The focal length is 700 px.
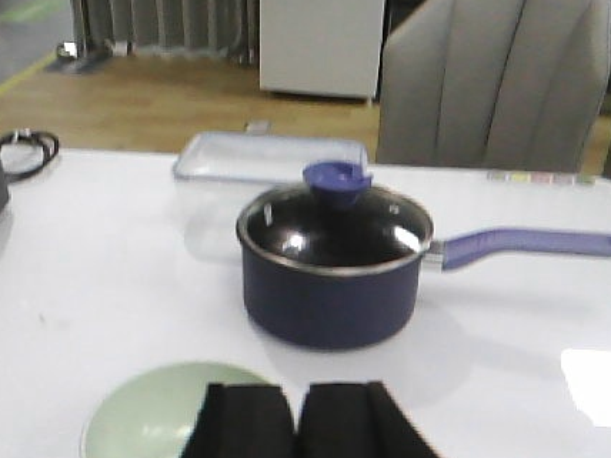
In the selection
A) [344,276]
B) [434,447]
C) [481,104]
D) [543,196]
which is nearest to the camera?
[434,447]

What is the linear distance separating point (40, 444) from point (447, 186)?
59.5 cm

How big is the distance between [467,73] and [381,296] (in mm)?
1176

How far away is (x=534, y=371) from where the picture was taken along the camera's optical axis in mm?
601

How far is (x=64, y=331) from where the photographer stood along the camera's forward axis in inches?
24.18

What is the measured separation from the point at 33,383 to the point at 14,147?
1.637 feet

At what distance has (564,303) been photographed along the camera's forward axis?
69.5 cm

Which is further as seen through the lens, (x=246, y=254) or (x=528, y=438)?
(x=246, y=254)

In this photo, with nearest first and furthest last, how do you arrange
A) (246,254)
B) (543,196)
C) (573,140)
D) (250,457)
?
(250,457)
(246,254)
(543,196)
(573,140)

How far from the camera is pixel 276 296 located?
1.933ft

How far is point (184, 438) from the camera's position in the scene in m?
0.514

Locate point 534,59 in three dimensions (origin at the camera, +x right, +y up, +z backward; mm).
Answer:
(498, 369, -1566)

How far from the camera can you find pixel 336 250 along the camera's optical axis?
1.897 ft

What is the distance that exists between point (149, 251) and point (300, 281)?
240 mm

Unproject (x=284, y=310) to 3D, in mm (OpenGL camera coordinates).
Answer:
(-18, -69, -592)

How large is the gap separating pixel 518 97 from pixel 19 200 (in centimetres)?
115.7

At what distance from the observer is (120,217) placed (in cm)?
80.4

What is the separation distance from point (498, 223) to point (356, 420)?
75.9 cm

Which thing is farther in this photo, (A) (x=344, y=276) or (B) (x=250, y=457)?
(A) (x=344, y=276)

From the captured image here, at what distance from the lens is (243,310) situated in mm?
654

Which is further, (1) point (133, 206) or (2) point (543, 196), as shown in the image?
(2) point (543, 196)

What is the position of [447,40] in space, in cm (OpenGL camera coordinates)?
(32.2, 42.7, -162.6)

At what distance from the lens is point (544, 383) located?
1.934ft
